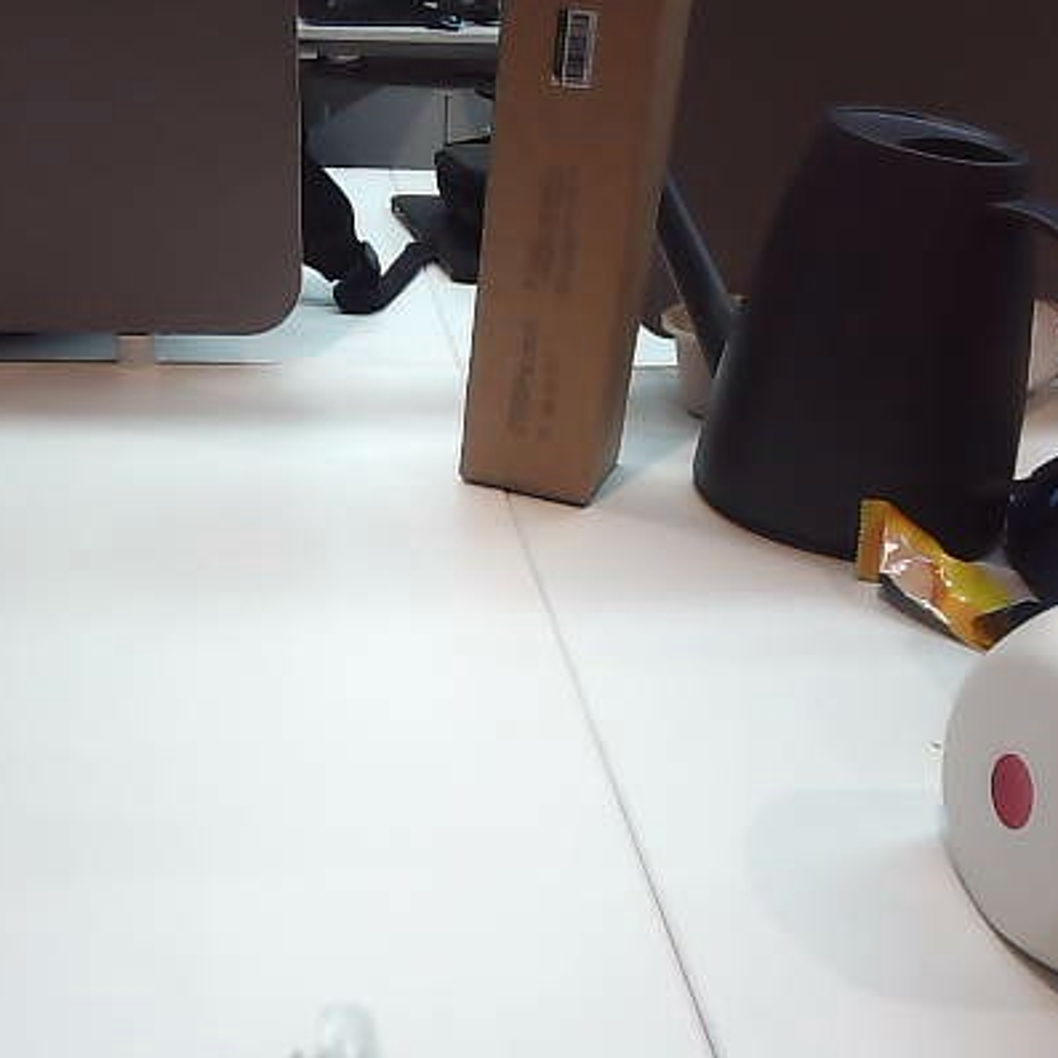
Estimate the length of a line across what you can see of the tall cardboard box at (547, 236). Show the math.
True size: about 7.3 cm
Edge pixels: (487, 227), (648, 251)
Size in pixels = sqrt((648 - 487)^2 + (251 - 227)^2) = 163 px
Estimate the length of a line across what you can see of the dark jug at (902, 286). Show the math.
True size: about 17.1 cm
Edge pixels: (902, 113), (902, 507)
Size in pixels = 507 - 113 = 394 px
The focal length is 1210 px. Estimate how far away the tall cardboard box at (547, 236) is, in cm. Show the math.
Distance = focal length * true size / size in pixels = 1210 * 7.3 / 163 = 54.2 cm
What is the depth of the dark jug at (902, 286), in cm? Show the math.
Distance = focal length * true size / size in pixels = 1210 * 17.1 / 394 = 52.5 cm
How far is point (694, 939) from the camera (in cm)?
32.8
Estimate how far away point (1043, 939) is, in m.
0.315
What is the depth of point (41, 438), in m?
0.641
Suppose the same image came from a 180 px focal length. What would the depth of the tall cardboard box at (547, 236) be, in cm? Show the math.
Distance = focal length * true size / size in pixels = 180 * 7.3 / 163 = 8.1 cm
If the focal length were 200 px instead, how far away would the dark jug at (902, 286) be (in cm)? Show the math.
Distance = focal length * true size / size in pixels = 200 * 17.1 / 394 = 8.7 cm
